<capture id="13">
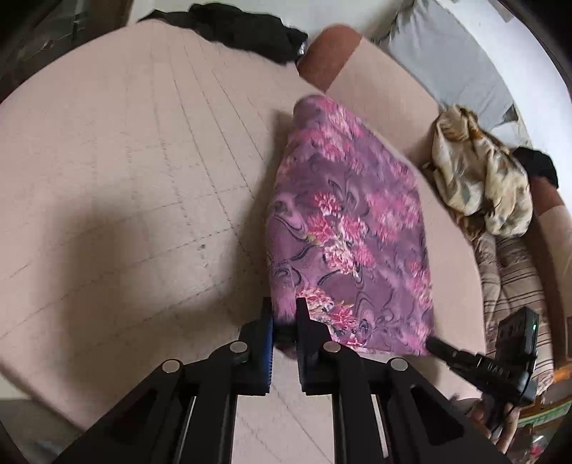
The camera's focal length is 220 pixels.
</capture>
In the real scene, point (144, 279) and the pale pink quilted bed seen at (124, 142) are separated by 5.6 in, point to point.
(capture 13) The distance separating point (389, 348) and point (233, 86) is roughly 15.9 in.
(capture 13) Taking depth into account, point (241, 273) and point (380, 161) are 9.5 in apart.
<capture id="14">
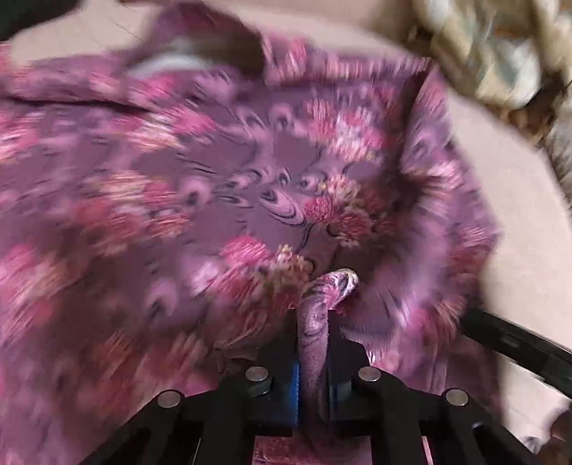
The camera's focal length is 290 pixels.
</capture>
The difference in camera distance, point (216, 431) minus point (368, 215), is -5.4 in.
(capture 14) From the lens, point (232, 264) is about 5.8 in away.
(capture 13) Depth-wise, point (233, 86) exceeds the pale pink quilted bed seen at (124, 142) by 4.6 in.
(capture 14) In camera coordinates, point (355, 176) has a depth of 7.8 in.
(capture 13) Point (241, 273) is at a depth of 6.6 in.
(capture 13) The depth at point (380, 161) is 10.5 in.
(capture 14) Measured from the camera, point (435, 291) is 6.9 in away.
